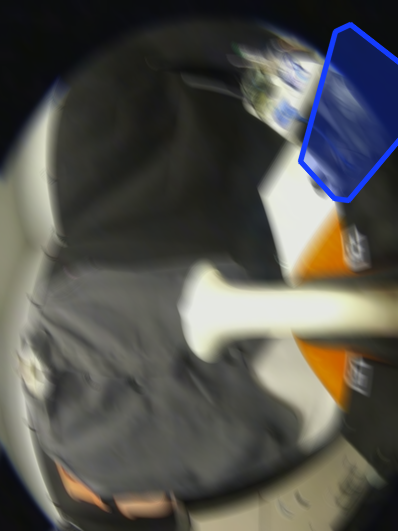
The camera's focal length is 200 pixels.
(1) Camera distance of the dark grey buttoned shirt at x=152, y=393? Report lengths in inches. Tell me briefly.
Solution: I'd say 10.6 inches.
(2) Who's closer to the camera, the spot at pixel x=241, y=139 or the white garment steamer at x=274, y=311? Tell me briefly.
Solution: The white garment steamer at x=274, y=311 sits closer.
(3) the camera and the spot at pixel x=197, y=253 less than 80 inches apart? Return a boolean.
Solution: true
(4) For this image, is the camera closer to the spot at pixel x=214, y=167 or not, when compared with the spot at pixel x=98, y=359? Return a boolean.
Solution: false
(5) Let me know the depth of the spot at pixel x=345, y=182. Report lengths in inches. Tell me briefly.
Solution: Estimated at 2.4 inches.
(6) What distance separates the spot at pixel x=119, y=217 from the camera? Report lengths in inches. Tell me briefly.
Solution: Roughly 48.9 inches from the viewpoint.
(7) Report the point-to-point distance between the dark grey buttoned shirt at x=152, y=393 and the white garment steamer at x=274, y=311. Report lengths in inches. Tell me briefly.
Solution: Somewhere around 10.8 inches.
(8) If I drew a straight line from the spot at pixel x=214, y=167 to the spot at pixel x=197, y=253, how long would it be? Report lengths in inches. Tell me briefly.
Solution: I'd say 22.5 inches.
